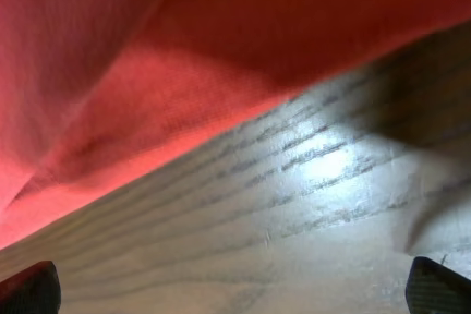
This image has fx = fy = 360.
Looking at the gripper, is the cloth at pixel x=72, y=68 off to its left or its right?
Easy: left.

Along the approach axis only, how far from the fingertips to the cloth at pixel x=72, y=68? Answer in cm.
Roughly 2.2 cm.

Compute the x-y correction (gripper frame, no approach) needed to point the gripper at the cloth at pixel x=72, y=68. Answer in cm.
It's 4.1 cm to the left and 5.4 cm up in the gripper's frame.

